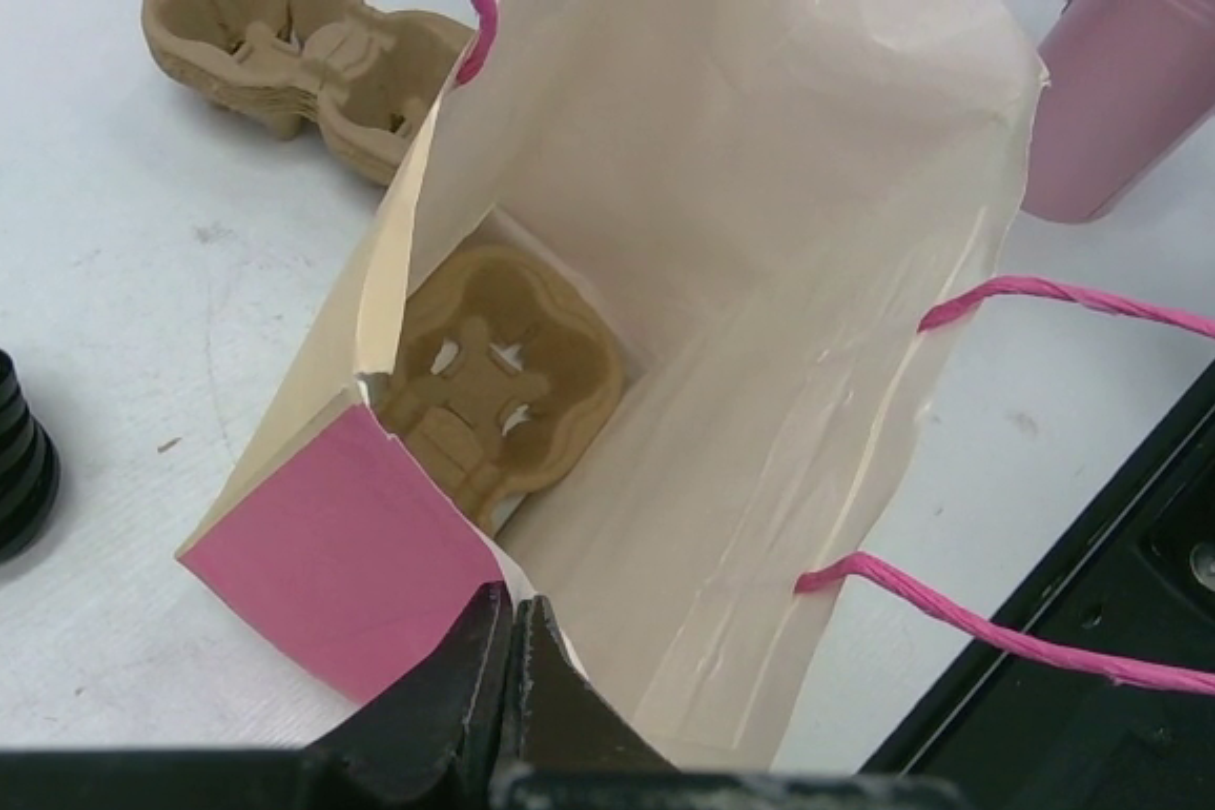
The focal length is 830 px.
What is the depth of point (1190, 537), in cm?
46.8
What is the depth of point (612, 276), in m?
0.378
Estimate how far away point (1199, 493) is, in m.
0.477
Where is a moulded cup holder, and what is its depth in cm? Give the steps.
Position in the image: (495, 379)
Edges: (418, 290), (575, 463)
Size in the image = √((575 - 418)² + (463 - 290)²) = 234 px
Real size ≈ 10.7 cm
Depth = focal length × real size / size in the image = 830 × 10.7 / 234 = 38.0 cm
